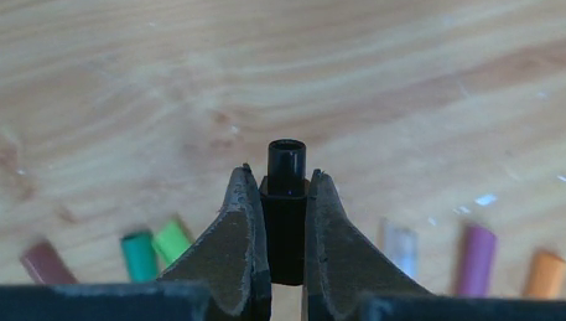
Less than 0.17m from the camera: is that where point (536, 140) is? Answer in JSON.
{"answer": false}
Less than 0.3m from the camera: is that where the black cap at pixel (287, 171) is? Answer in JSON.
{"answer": true}
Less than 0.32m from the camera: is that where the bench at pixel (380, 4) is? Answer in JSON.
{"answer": true}
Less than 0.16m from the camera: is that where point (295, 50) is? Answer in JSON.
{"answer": false}
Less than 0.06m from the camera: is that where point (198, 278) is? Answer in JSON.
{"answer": false}
